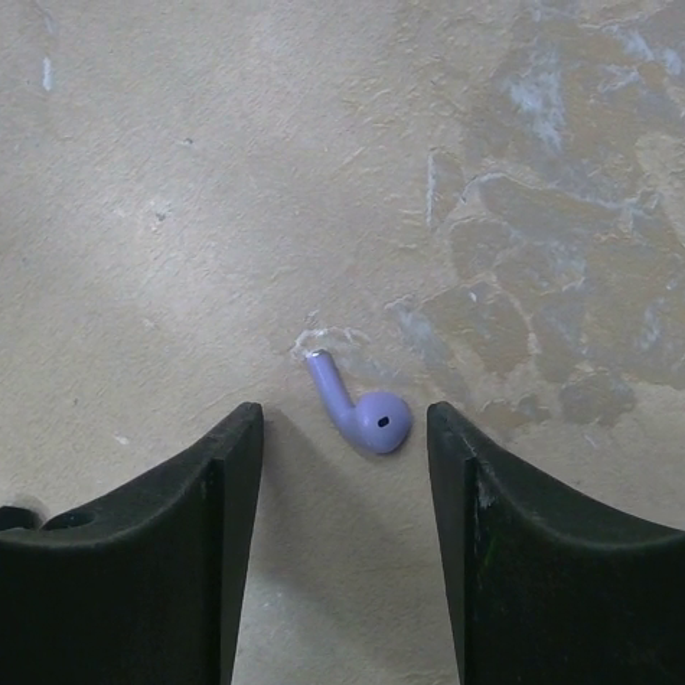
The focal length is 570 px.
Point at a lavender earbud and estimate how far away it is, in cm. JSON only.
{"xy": [375, 424], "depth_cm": 14.9}
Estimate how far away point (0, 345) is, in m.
0.16
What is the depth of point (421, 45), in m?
0.16
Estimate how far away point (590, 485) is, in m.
0.15
